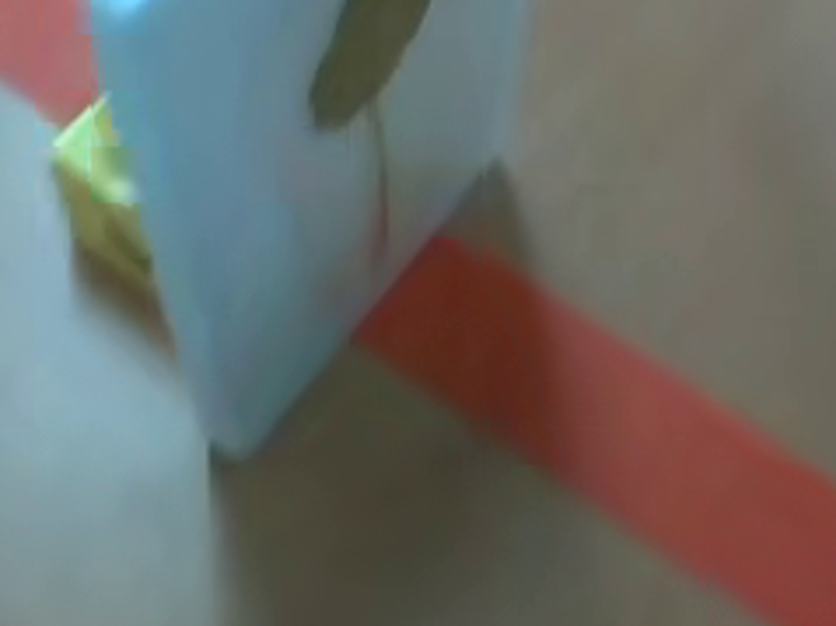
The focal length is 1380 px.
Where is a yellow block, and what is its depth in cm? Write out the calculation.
Location: (85, 162)
Edges: (73, 119), (130, 288)
Apparent span = sqrt((130 - 73)^2 + (288 - 119)^2) = 178 px
Actual span ≈ 2.2 cm
Distance = focal length * actual span / apparent span = 1380 * 2.2 / 178 = 17.1 cm
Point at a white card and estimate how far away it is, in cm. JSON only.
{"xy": [309, 15], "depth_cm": 11.0}
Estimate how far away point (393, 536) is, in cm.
15.1
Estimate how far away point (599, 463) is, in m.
0.15
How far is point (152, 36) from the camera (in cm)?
9.2
